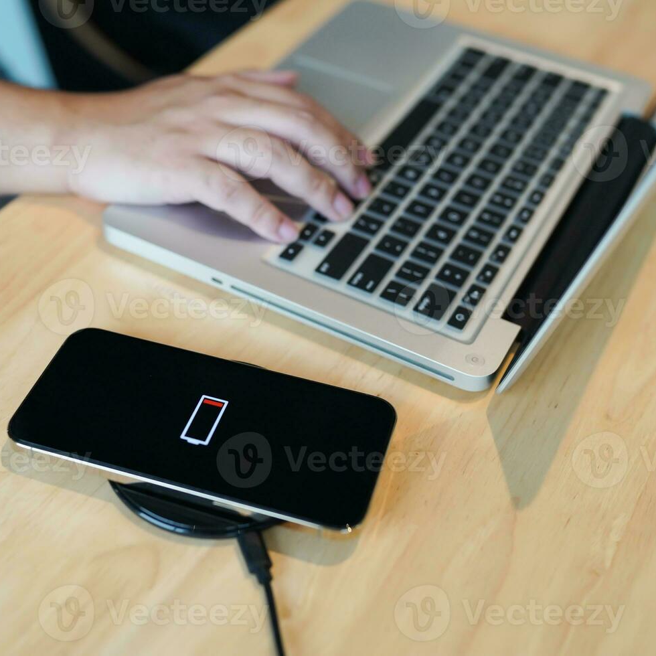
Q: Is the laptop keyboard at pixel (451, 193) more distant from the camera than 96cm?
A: nope
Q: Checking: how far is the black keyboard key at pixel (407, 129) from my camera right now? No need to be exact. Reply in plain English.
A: The depth of the black keyboard key at pixel (407, 129) is 55cm.
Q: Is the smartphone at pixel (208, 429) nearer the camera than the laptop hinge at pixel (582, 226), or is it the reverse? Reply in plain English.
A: Depth-wise, of the smartphone at pixel (208, 429) and the laptop hinge at pixel (582, 226), the nearer is the smartphone.
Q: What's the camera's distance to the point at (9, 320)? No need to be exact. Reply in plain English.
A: The image puts the point at (9, 320) at a depth of 47cm.
